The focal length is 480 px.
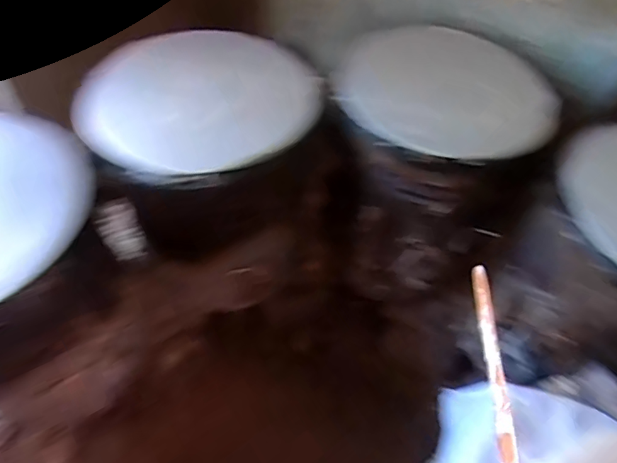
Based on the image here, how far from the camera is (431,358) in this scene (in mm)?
1207

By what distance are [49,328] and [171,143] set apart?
0.35 meters

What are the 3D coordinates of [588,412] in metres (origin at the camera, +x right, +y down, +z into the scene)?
(0.436, 0.281, 0.740)

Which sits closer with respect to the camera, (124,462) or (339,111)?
(339,111)

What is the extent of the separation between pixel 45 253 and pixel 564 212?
74.6cm

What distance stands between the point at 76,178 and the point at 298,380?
85.0 centimetres

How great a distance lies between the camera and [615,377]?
788 millimetres

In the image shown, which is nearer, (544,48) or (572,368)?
(572,368)

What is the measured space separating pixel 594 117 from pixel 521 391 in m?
0.51

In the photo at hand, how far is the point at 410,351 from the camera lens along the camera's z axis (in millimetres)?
1226

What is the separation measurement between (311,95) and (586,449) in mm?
681

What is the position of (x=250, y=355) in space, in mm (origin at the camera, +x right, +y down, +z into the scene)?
(-159, 340, 1303)

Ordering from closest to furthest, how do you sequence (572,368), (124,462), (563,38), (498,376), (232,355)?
(498,376), (572,368), (563,38), (124,462), (232,355)

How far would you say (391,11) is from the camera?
1.21 m

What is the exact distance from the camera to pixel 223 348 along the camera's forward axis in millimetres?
1292

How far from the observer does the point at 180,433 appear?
1215mm

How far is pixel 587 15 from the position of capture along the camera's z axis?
89.0cm

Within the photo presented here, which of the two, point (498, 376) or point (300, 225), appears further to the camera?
point (300, 225)

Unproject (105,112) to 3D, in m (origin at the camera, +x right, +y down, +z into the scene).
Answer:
(-0.319, -0.187, 0.748)

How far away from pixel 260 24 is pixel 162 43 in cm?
64.7

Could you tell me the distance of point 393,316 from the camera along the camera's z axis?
3.972 ft

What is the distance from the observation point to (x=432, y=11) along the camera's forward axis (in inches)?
44.55

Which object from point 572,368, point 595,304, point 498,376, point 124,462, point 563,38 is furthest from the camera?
point 124,462
